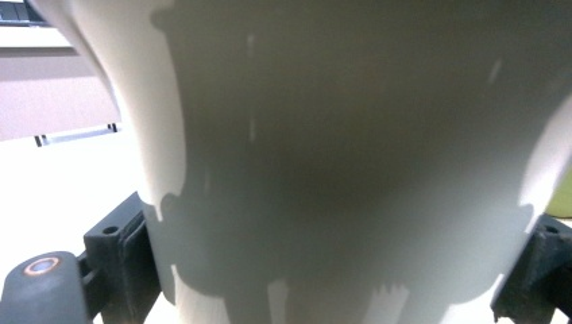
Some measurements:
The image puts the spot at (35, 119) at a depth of 125 cm.
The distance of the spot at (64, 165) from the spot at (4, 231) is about 11 cm.
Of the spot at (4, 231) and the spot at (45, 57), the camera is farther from the spot at (45, 57).
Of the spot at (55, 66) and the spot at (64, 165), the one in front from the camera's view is the spot at (64, 165).
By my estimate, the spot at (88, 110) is 136 cm from the camera.
